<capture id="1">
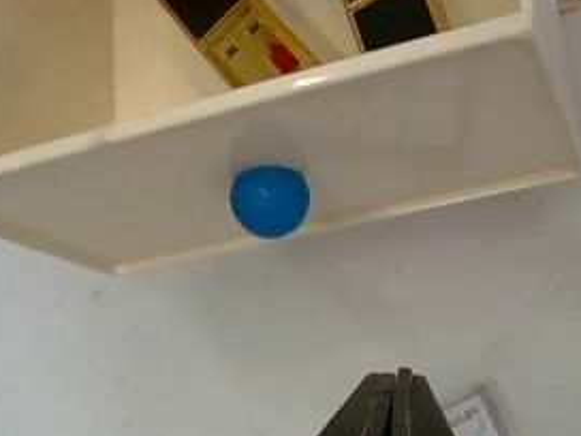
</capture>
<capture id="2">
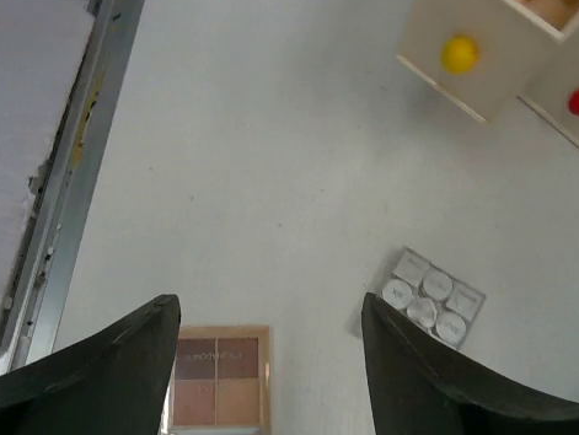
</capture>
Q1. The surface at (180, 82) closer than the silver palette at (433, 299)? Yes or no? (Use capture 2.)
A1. No

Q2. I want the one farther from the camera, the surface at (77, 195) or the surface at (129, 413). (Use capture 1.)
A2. The surface at (129, 413)

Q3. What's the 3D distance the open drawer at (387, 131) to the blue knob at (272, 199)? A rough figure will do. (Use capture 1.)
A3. ~33 mm

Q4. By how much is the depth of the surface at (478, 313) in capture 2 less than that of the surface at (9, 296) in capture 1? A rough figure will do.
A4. 74 mm

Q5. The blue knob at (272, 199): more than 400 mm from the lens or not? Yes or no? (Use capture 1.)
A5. No

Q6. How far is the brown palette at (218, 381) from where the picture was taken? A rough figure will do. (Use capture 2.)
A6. ~292 mm

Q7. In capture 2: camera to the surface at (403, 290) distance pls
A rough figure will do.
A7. ~318 mm

